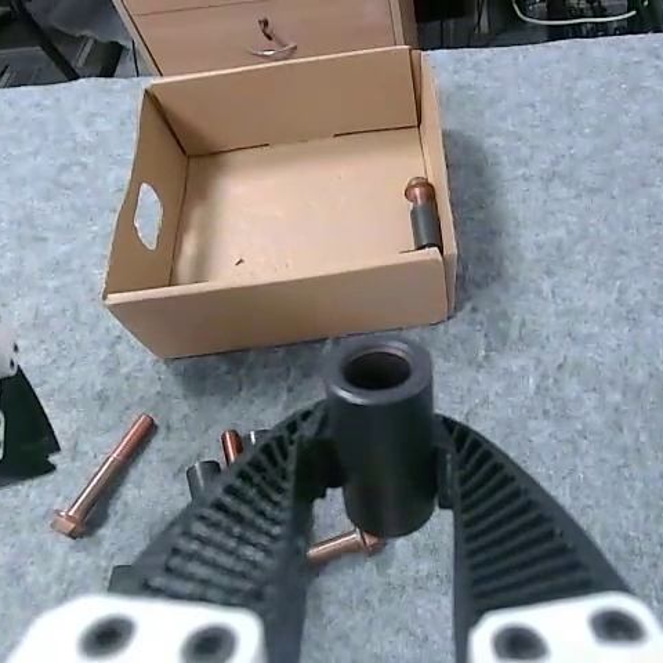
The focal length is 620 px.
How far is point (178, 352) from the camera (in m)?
0.384
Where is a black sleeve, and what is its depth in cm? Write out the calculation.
Position in the image: (381, 433)
Edges: (332, 440), (436, 435)
Apparent size = √((436 − 332)² + (440 − 435)²) = 104 px
Real size ≈ 2.0 cm
Depth = focal length × real size / apparent size = 620 × 2.0 / 104 = 11.9 cm
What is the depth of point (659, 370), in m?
0.354
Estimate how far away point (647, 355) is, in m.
0.359
